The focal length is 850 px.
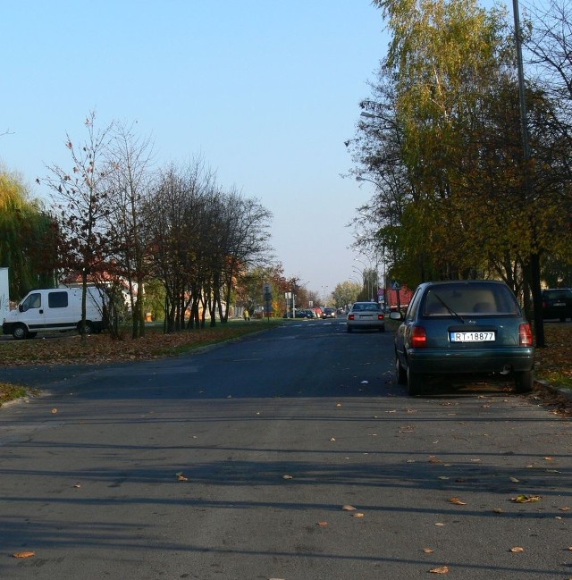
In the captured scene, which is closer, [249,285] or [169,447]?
[169,447]

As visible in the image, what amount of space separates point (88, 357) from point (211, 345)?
6942 millimetres

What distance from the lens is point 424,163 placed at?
29250 millimetres

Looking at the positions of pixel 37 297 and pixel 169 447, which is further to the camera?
pixel 37 297

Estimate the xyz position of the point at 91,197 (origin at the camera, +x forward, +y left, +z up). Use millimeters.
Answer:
(28766, 6578, 3115)

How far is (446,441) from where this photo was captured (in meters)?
8.91

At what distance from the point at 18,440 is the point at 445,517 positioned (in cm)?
602

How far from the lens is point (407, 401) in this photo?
41.1 feet

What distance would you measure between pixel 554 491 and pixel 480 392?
7.07 meters

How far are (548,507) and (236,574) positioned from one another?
251 cm

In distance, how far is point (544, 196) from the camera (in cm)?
1792

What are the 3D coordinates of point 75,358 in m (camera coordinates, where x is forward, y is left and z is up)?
(24.62, 6.10, -1.99)

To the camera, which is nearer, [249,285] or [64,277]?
[64,277]

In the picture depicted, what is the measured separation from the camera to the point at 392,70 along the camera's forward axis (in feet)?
119

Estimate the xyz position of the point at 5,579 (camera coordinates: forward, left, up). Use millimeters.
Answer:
(4758, 1568, -1621)

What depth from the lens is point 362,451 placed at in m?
8.45

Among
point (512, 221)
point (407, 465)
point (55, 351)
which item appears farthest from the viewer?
point (55, 351)

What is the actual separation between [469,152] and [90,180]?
13.3 m

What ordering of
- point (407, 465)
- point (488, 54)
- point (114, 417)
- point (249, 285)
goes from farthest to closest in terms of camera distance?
point (249, 285) > point (488, 54) > point (114, 417) > point (407, 465)

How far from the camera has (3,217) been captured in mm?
47719

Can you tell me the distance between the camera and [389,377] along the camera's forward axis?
1652 centimetres

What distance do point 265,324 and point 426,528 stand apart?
54.9 m

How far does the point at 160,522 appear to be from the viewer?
5.89 metres
